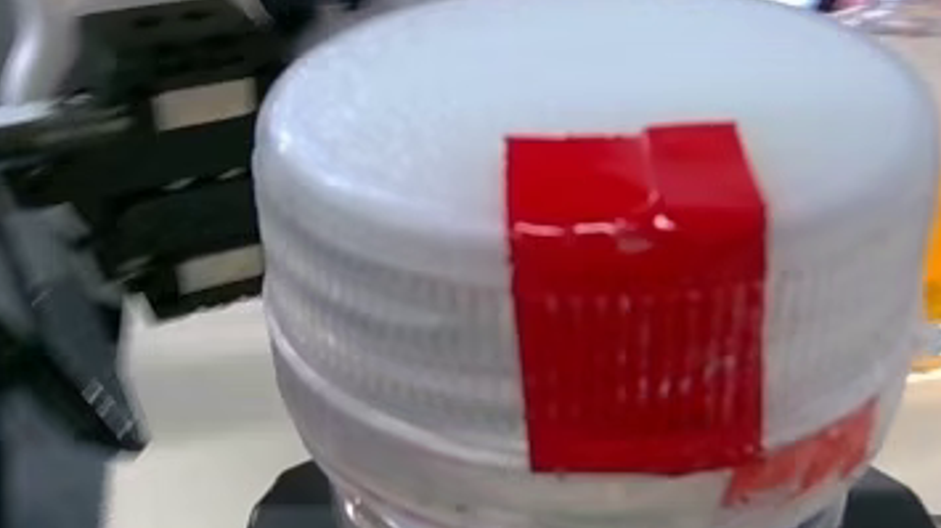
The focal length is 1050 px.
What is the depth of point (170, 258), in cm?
19.7
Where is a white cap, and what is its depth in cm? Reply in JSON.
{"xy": [528, 396], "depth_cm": 5.5}
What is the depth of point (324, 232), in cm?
5.5
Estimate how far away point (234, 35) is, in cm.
19.2
